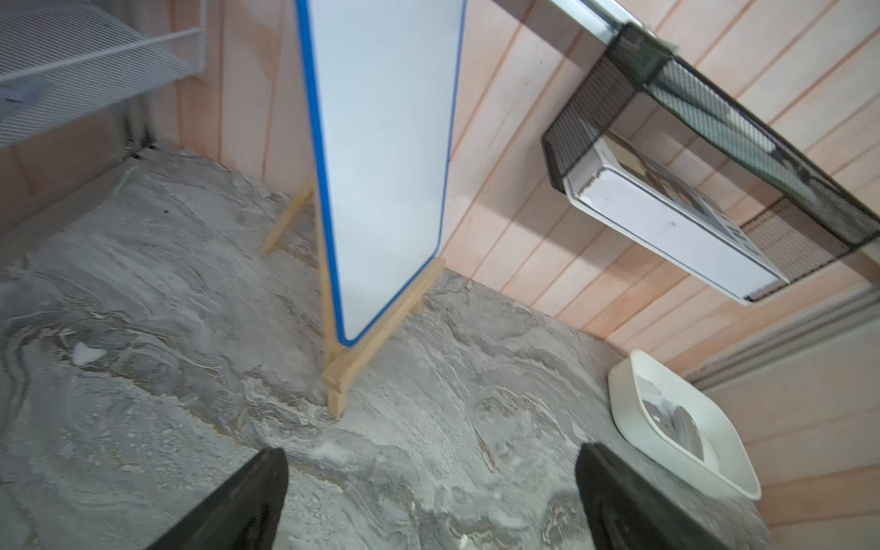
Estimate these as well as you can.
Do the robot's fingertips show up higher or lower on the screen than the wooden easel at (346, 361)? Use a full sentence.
The robot's fingertips are lower in the photo.
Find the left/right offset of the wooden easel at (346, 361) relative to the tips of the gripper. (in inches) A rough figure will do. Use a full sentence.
Compared with the fingertips, the wooden easel at (346, 361) sits off to the side by 3 inches to the left.
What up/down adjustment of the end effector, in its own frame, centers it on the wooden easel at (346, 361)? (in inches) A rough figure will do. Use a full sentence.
The up/down move of the end effector in its own frame that lines it up with the wooden easel at (346, 361) is 4 inches down.
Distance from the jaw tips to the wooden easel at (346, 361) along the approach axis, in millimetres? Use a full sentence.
Only counting the approach direction, the wooden easel at (346, 361) is forward of the fingertip plane by 153 millimetres.
